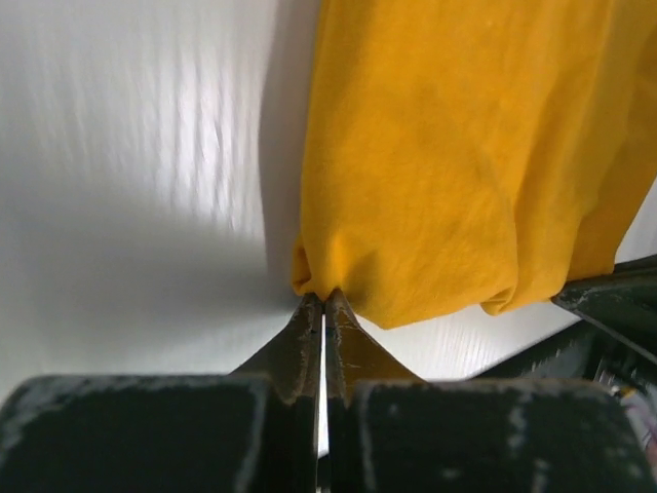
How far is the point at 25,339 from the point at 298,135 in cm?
8.6

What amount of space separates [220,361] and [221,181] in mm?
57

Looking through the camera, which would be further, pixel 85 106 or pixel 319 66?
pixel 319 66

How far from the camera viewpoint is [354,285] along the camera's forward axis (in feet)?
0.482

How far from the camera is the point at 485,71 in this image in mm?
154

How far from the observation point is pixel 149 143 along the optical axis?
10.4 centimetres

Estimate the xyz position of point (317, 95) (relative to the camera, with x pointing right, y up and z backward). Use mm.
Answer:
(-3, 43, -124)

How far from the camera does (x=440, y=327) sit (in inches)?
8.32

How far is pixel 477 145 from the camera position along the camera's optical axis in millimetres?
159

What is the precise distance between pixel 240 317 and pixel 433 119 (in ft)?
0.287

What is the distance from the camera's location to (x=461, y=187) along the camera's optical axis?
0.513 feet

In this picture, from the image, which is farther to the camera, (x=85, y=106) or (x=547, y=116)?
(x=547, y=116)

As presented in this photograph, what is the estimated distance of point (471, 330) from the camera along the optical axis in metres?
0.230

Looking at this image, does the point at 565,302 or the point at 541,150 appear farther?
the point at 565,302

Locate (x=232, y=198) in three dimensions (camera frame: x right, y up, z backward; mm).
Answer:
(-26, 13, -122)

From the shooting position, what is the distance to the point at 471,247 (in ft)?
0.551

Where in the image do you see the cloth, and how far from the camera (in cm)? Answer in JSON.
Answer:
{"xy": [465, 165], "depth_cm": 15.4}

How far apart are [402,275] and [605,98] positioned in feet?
0.472
